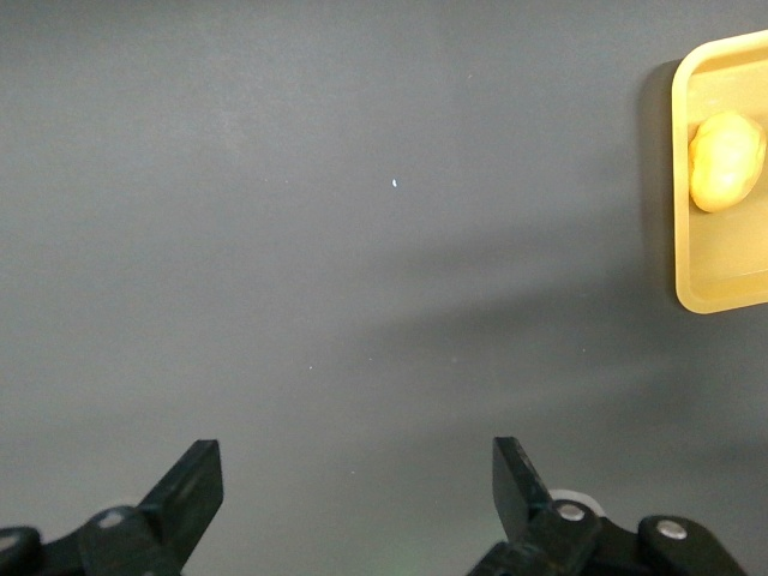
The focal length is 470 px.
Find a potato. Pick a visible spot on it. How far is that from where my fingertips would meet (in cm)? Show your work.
Where the fingertips would meet: pixel (358, 469), depth ≈ 16.4 cm
Potato: pixel (726, 160), depth ≈ 42.6 cm
Ahead = object depth − fingertip depth = 42.6 − 16.4 = 26.2 cm
Right of the fingertips ≈ 32.4 cm
Down from the fingertips ≈ -18.5 cm
Straight-line distance = √(ahead² + right² + down²) = √(26.2² + 32.4² + (-18.5)²) = 45.6 cm
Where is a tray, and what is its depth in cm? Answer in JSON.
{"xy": [708, 276], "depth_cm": 50.3}
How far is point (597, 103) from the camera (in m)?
0.45
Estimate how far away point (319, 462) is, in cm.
55.6
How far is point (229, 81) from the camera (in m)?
0.44
